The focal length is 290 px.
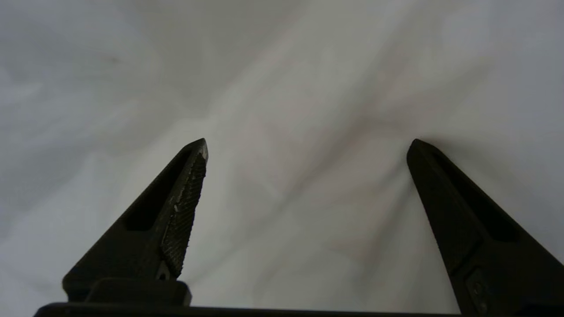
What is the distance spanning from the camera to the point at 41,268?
0.22m

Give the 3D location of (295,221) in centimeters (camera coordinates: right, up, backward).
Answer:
(0.7, -2.9, -14.5)

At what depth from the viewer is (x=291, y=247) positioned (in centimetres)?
14.6

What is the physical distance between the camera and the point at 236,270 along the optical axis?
0.553 ft

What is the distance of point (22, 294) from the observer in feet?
0.80

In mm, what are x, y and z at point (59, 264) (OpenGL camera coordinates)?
(-166, -76, -214)

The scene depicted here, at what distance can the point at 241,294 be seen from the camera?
0.17 metres

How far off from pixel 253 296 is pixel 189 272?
0.06m

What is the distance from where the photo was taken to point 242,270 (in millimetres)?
166

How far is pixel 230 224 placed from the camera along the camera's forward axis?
17.0 cm

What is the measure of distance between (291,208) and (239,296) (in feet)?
0.22

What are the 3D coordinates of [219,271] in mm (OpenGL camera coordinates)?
(-38, -67, -177)

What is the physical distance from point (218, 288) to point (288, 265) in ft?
0.19

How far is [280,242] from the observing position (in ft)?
0.49

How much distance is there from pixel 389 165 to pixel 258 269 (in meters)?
0.09

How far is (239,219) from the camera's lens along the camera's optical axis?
0.17 m
